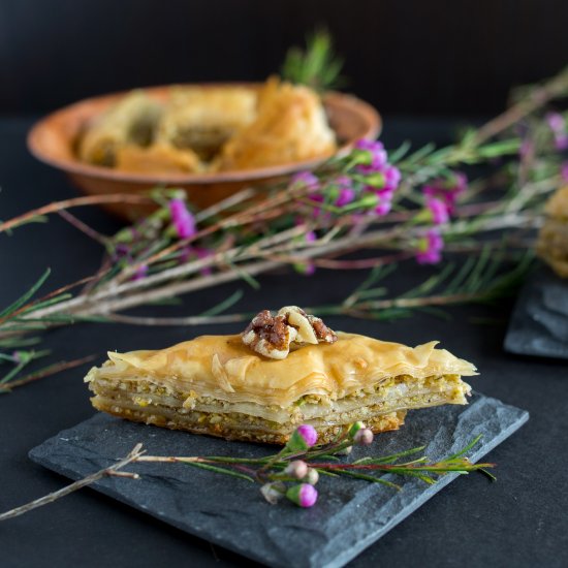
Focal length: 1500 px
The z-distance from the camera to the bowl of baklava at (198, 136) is 0.590 metres.
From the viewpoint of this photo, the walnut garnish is 0.394 metres away.
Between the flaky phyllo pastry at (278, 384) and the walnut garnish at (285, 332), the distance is 0.017 metres.
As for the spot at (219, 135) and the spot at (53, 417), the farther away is the spot at (219, 135).
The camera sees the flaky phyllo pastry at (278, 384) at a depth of 0.383 metres.
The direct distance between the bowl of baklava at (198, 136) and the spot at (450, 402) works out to 0.227 metres.
